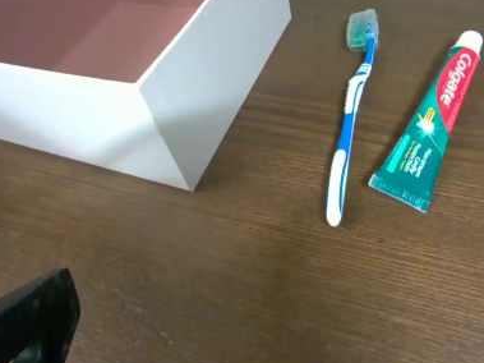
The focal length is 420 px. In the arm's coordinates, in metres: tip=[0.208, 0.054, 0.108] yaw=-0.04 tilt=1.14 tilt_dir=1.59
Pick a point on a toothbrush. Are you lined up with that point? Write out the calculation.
Toothbrush: at (363, 23)
Going straight down, the gripper lands: below the image
Offset right in the image ≈ 0.054 m
Offset up in the image ≈ 0.247 m
Image right, in the arm's axes = (cos(yaw), sin(yaw)) = (cos(-0.04), sin(-0.04)) = (0.999, -0.040)
Image up, in the arm's axes = (-sin(yaw), cos(yaw)) = (0.040, 0.999)
Move = offset right × image right + offset up × image up = 0.054 × (0.999, -0.040) + 0.247 × (0.040, 0.999) = (0.064, 0.245) m
Target = tip + move = (0.208, 0.054) + (0.064, 0.245) = (0.272, 0.299) m
Distance to move = √(0.064² + 0.245²) = 0.253 m
Lined up (within 0.02 m)? 0.253 ≥ 0.02, so no
